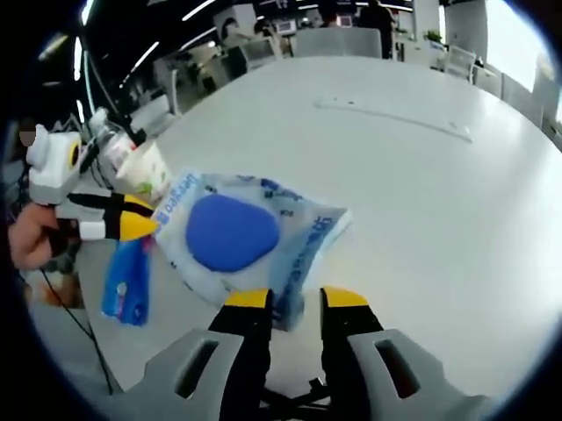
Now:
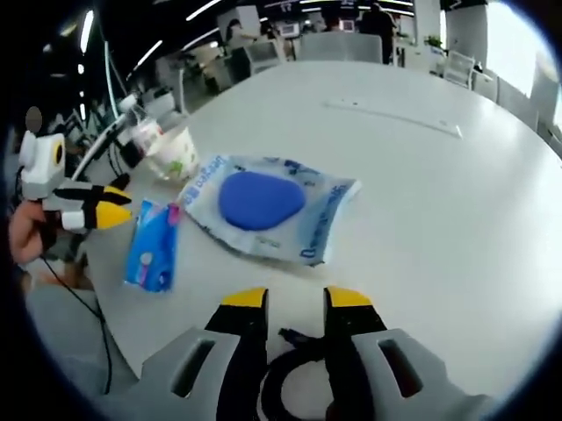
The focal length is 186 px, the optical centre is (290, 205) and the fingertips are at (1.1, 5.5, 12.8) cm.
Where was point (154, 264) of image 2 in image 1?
[129, 296]
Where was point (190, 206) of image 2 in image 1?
[160, 234]
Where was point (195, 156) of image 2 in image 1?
[166, 174]
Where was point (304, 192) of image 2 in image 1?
[279, 224]
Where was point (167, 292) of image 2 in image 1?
[143, 326]
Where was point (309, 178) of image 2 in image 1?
[287, 205]
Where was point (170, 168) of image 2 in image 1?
[140, 190]
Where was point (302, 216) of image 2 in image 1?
[276, 256]
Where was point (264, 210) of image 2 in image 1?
[233, 246]
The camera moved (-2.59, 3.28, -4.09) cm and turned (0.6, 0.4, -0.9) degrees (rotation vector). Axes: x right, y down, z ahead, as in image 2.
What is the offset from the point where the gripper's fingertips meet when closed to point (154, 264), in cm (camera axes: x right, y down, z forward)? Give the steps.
Match in image 1: (129, 296)
Lens distortion: too large to triangulate
Depth ≈ 18.0 cm
Right of the camera ≈ -17.0 cm
Down from the camera ≈ 7.5 cm
Offset = (right, down, depth) − fingertips = (-17.0, 7.5, 18.0) − (1.1, 5.5, 12.8) = (-18.1, 2.0, 5.2) cm
Is that point where the fingertips would close? no
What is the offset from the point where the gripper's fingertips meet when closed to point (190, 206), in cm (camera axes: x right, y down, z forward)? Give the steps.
Match in image 1: (160, 234)
Lens distortion: too large to triangulate
Depth ≈ 22.3 cm
Right of the camera ≈ -13.2 cm
Down from the camera ≈ 0.2 cm
Offset = (right, down, depth) − fingertips = (-13.2, 0.2, 22.3) − (1.1, 5.5, 12.8) = (-14.3, -5.3, 9.5) cm
Is that point where the fingertips would close? no
